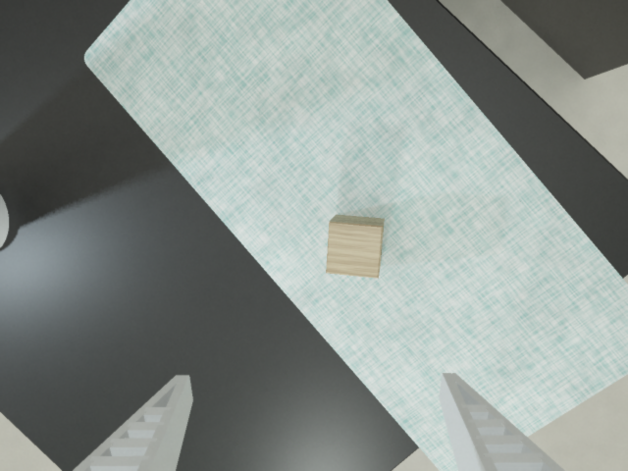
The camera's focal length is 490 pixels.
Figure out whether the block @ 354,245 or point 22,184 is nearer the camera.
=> block @ 354,245
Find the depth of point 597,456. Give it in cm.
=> 138.9
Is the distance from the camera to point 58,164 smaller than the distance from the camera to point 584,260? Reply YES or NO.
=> NO.
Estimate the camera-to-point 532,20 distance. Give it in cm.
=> 117.3
